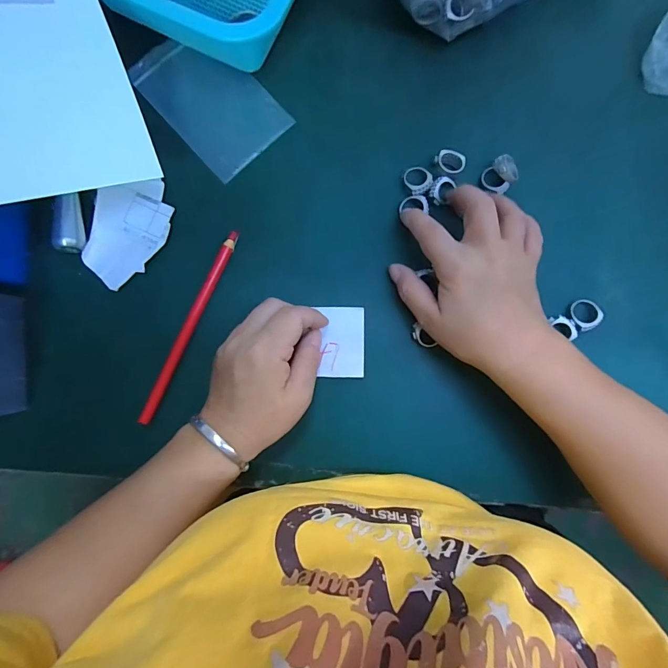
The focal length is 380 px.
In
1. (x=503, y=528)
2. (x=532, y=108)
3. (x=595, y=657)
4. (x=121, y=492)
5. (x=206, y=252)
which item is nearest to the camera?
(x=595, y=657)

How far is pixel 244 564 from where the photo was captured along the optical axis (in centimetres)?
16.1

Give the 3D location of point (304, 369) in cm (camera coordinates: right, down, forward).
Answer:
(-2.1, 2.6, 27.7)

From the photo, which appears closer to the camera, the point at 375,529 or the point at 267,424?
the point at 375,529

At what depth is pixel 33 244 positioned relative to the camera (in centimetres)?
30.1

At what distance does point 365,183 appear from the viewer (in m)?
0.329

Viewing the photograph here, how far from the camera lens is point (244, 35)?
0.871 feet

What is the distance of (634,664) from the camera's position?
0.501 ft

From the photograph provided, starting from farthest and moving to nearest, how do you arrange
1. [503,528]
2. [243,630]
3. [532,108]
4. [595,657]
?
[532,108], [503,528], [595,657], [243,630]

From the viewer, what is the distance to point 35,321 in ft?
1.000

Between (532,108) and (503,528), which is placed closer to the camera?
(503,528)

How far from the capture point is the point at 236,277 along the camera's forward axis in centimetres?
31.4

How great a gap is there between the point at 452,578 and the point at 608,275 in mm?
281

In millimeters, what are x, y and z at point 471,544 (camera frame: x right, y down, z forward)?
(71, 109, 198)

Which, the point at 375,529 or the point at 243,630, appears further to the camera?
the point at 375,529

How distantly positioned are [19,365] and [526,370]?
368mm

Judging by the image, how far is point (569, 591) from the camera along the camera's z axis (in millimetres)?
178

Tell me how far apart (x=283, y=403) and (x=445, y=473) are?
0.156m

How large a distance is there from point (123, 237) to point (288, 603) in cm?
28.3

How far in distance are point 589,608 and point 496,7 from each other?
16.24 inches

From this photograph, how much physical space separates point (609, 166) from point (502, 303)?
0.629 ft

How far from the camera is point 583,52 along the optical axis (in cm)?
34.8

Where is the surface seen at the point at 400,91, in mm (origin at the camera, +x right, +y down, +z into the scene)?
(57, -207, 328)
